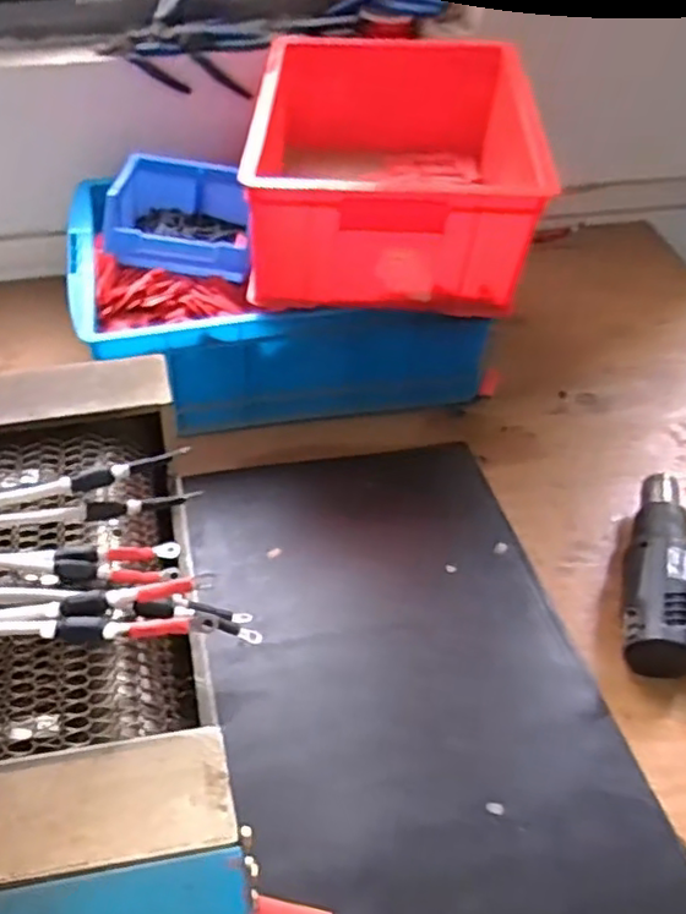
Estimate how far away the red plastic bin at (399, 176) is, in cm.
87.8
